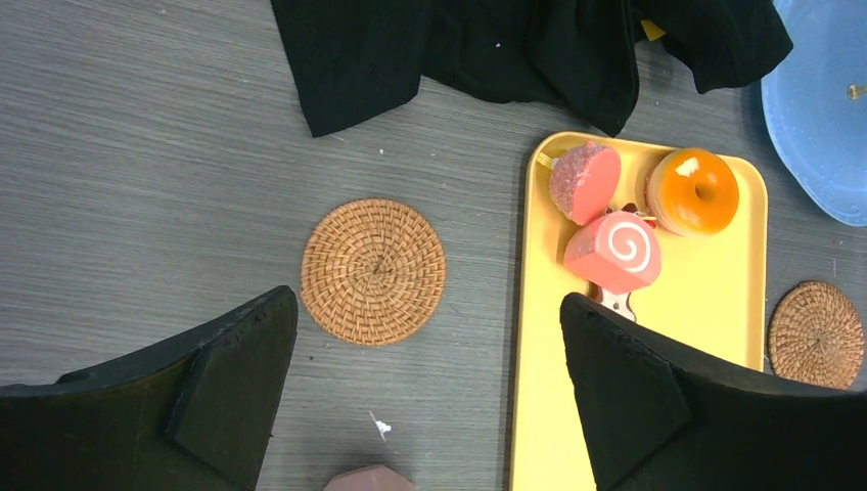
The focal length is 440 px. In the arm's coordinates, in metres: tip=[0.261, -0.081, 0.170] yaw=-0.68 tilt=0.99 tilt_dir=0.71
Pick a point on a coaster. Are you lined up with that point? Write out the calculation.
Coaster: at (374, 258)
Where the gripper would land if lowered vertically: (369, 295)
Gap right in the picture ≈ 0.003 m
Gap up in the picture ≈ 0.025 m
Picture right, in the arm's axes = (cos(yaw), sin(yaw)) = (cos(-0.68), sin(-0.68)) = (0.778, -0.629)
Picture up, in the arm's axes = (-sin(yaw), cos(yaw)) = (0.629, 0.778)
Move = gap right × picture right + gap up × picture up = 0.003 × (0.778, -0.629) + 0.025 × (0.629, 0.778) = (0.018, 0.018) m
New position = tip + move = (0.261, -0.081) + (0.018, 0.018) = (0.279, -0.063) m
Length of the move = √(0.018² + 0.018²) = 0.025 m
Lined up (within 0.02 m)? 0.025 ≥ 0.02, so no
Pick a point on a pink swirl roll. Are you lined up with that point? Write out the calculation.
Pink swirl roll: at (612, 256)
Where the gripper would land if lowered vertically: (369, 295)
Gap right in the picture ≈ 0.156 m
Gap up in the picture ≈ 0.026 m
Picture right, in the arm's axes = (cos(yaw), sin(yaw)) = (cos(-0.68), sin(-0.68)) = (0.778, -0.629)
Picture up, in the arm's axes = (-sin(yaw), cos(yaw)) = (0.629, 0.778)
Move = gap right × picture right + gap up × picture up = 0.156 × (0.778, -0.629) + 0.026 × (0.629, 0.778) = (0.138, -0.078) m
New position = tip + move = (0.261, -0.081) + (0.138, -0.078) = (0.399, -0.159) m
Length of the move = √(0.138² + (-0.078)²) = 0.159 m
Lined up (within 0.02 m)? 0.159 ≥ 0.02, so no
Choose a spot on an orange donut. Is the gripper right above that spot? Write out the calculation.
Orange donut: at (693, 194)
Where the gripper would land if lowered vertically: (369, 295)
Gap right in the picture ≈ 0.232 m
Gap up in the picture ≈ 0.074 m
Picture right, in the arm's axes = (cos(yaw), sin(yaw)) = (cos(-0.68), sin(-0.68)) = (0.778, -0.629)
Picture up, in the arm's axes = (-sin(yaw), cos(yaw)) = (0.629, 0.778)
Move = gap right × picture right + gap up × picture up = 0.232 × (0.778, -0.629) + 0.074 × (0.629, 0.778) = (0.227, -0.088) m
New position = tip + move = (0.261, -0.081) + (0.227, -0.088) = (0.488, -0.169) m
Length of the move = √(0.227² + (-0.088)²) = 0.243 m
Lined up (within 0.02 m)? 0.243 ≥ 0.02, so no
